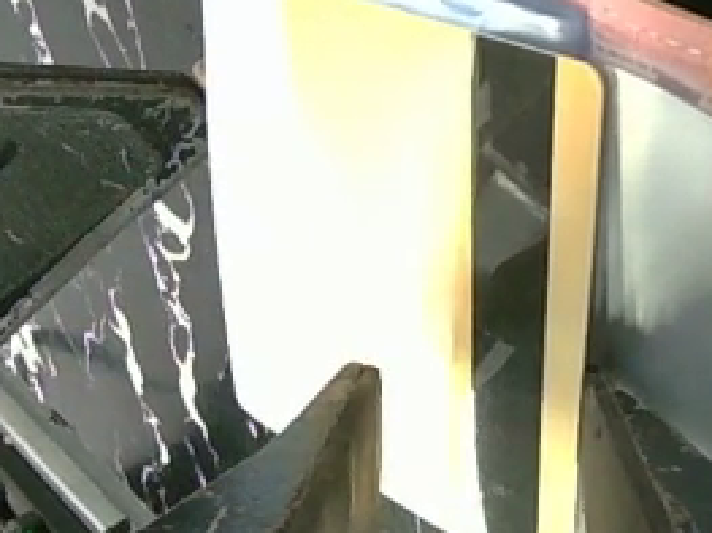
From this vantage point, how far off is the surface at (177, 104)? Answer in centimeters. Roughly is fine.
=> 20
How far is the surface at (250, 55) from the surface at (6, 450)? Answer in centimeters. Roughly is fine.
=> 35
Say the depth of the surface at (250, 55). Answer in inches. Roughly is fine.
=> 6
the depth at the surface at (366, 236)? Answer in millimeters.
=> 159
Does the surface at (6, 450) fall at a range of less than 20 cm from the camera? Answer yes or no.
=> no
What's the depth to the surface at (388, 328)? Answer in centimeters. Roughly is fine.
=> 16
